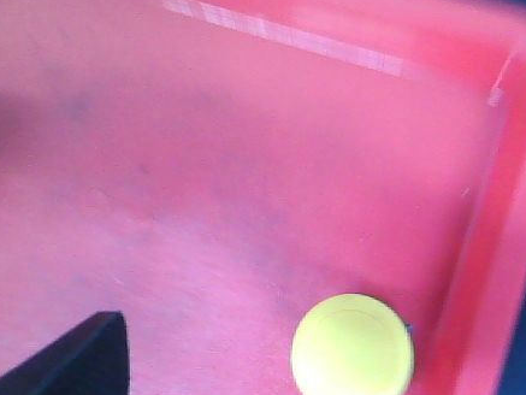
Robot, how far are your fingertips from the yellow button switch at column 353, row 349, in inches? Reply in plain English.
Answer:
The distance separating the yellow button switch at column 353, row 349 from the fingertips is 3.1in.
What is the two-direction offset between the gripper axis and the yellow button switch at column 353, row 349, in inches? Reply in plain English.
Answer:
Aligning the claw with the yellow button switch at column 353, row 349 in the end effector's frame takes 0.3in right and 1.7in down.
